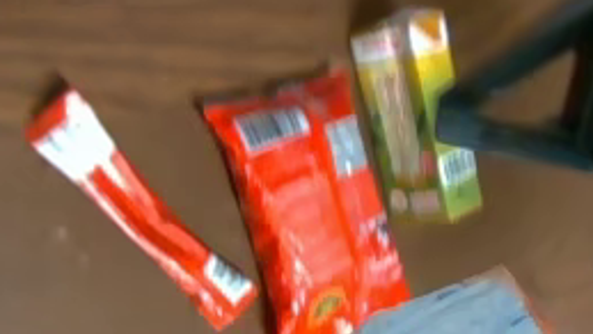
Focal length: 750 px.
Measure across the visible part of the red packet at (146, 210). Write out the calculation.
True size ≈ 15.2 cm
Opposite edges: (45, 109), (244, 308)
Size in pixels = √((244 − 45)² + (308 − 109)²) = 281 px
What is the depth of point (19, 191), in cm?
35.5
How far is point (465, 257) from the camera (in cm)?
59.4
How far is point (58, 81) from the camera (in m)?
0.367
